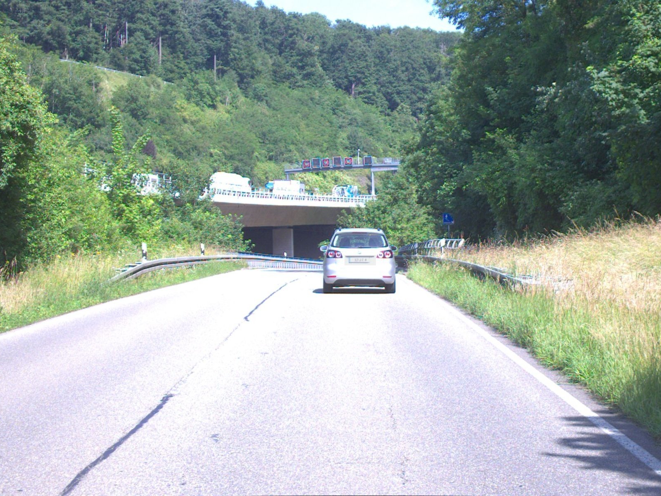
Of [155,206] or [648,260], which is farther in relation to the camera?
[155,206]

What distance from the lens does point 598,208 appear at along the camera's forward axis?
45.4m

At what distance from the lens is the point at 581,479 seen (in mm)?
8751

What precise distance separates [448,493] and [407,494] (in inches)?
9.9

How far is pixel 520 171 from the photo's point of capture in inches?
2010

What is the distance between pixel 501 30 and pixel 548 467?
202 feet

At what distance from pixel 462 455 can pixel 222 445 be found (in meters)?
1.67

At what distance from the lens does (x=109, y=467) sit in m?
9.00

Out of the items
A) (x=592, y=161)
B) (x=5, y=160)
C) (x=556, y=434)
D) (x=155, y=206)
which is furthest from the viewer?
(x=155, y=206)

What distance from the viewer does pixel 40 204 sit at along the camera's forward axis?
31.4m

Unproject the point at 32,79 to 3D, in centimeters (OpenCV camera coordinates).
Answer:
(-537, -302, 2562)

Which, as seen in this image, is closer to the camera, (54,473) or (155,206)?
(54,473)

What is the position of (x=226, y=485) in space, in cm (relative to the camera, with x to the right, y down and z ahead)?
(-62, 141, 849)

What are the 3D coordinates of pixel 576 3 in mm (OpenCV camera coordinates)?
(8859, -8727, 50700)

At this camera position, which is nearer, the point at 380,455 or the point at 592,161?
the point at 380,455

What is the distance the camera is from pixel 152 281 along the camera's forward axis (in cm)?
3810

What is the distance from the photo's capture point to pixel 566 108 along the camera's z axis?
53.4 m

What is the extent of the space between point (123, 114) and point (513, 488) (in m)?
55.8

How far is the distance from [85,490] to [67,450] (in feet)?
5.08

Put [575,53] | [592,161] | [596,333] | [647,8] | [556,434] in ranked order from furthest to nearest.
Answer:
[575,53] → [592,161] → [647,8] → [596,333] → [556,434]

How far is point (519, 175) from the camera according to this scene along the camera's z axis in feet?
167

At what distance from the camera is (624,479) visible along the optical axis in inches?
343

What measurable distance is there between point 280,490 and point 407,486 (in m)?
0.76
